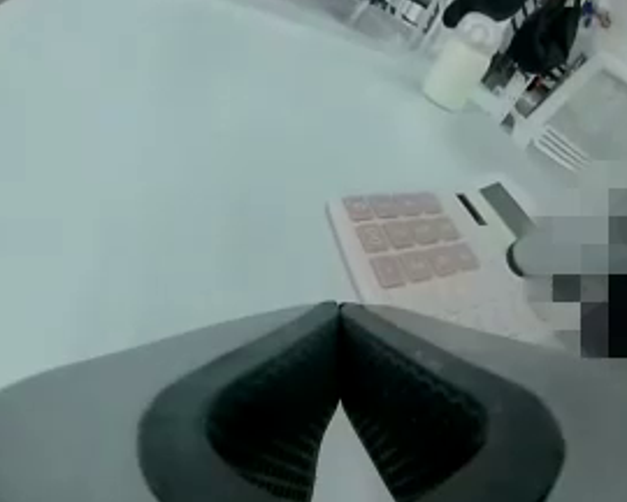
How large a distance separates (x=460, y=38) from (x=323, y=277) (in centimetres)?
39.0

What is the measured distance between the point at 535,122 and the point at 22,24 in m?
1.21

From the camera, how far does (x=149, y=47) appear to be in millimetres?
251

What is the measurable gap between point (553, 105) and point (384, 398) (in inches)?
44.70

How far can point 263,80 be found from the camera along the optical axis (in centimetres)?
29.3

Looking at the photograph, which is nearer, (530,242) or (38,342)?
(38,342)

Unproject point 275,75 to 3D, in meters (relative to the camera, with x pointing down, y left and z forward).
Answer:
(-0.167, 0.039, 0.308)

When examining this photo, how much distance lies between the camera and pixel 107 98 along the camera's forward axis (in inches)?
7.70

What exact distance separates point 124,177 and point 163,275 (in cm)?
6.1

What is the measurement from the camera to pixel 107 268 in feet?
0.46

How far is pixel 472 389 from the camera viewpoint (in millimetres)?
73

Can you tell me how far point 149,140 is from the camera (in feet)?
0.63

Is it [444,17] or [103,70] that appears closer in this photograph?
[103,70]

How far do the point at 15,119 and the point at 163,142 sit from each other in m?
0.09

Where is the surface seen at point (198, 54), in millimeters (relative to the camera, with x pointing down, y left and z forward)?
(-172, 108, 276)

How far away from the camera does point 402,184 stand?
269mm

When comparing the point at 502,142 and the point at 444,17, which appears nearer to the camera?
the point at 502,142

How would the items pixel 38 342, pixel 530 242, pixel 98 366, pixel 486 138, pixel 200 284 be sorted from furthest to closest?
pixel 486 138
pixel 530 242
pixel 200 284
pixel 38 342
pixel 98 366

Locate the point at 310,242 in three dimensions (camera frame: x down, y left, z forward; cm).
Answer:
(-0.4, 0.2, 19.5)

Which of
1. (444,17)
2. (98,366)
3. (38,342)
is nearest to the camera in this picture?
(98,366)

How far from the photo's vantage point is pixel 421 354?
0.09 m

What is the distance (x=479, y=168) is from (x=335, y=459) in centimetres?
32.5

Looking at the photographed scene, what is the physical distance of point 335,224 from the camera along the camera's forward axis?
0.672ft
